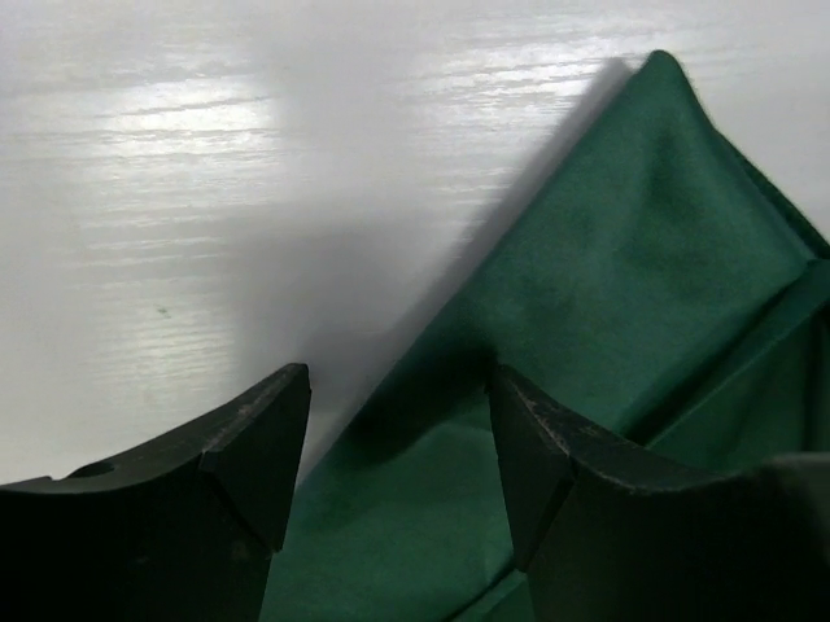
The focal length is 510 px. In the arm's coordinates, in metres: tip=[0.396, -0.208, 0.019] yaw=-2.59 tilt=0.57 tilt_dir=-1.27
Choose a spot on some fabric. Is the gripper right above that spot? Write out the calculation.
Fabric: pixel (655, 288)
Spot straight below the gripper: (397, 369)
Offset right in the picture: about 0.081 m
Offset up in the picture: about 0.022 m
Picture right, in the arm's axes = (cos(yaw), sin(yaw)) = (cos(-2.59), sin(-2.59)) = (-0.852, -0.524)
Picture up, in the arm's axes = (-sin(yaw), cos(yaw)) = (0.524, -0.852)
Move = offset right * picture right + offset up * picture up = 0.081 * (-0.852, -0.524) + 0.022 * (0.524, -0.852) = (-0.057, -0.061) m
Target = tip + move = (0.396, -0.208) + (-0.057, -0.061) = (0.339, -0.269) m
Distance to move = sqrt((-0.057)^2 + (-0.061)^2) = 0.083 m
Lined up (within 0.02 m)? 0.083 >= 0.02, so no
